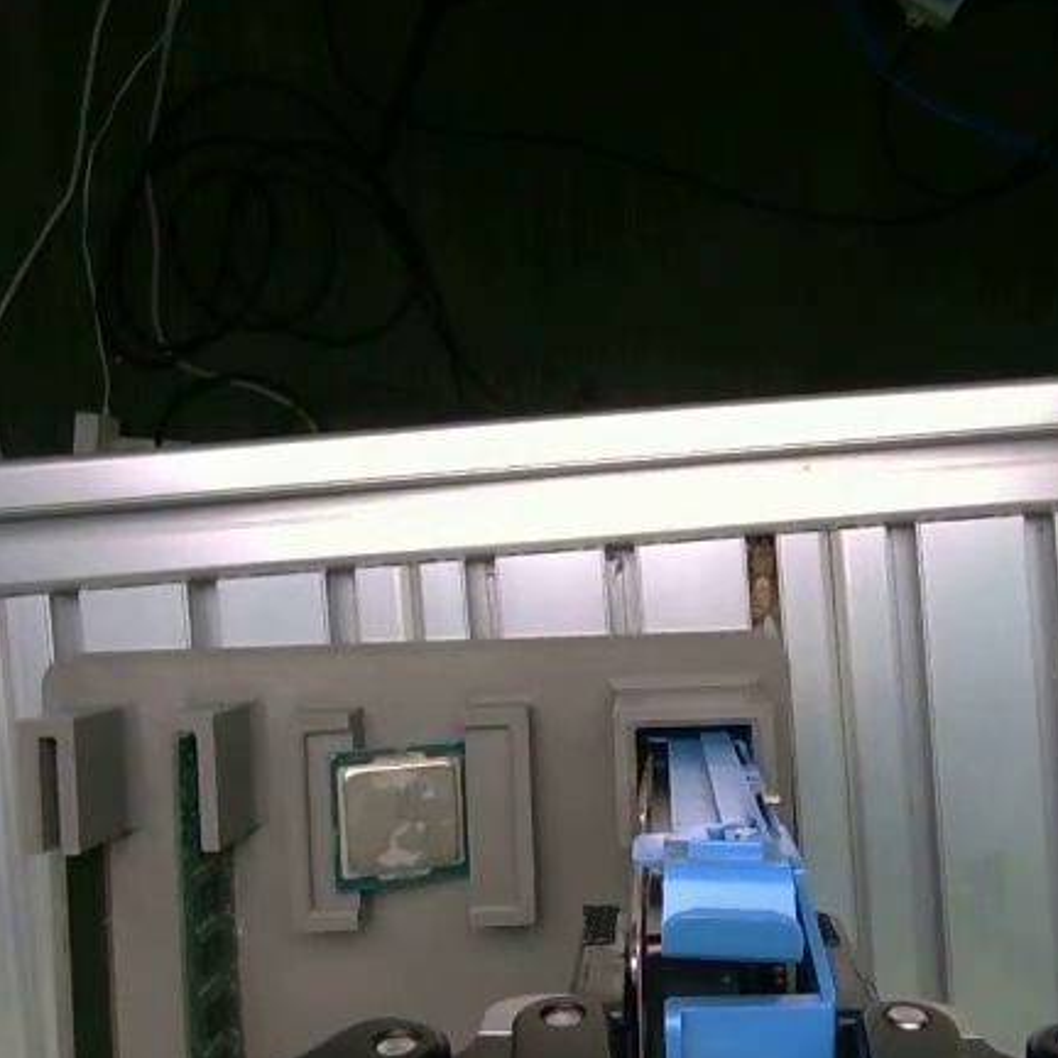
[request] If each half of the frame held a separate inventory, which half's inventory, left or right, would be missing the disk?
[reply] left
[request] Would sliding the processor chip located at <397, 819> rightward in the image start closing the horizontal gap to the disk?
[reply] yes
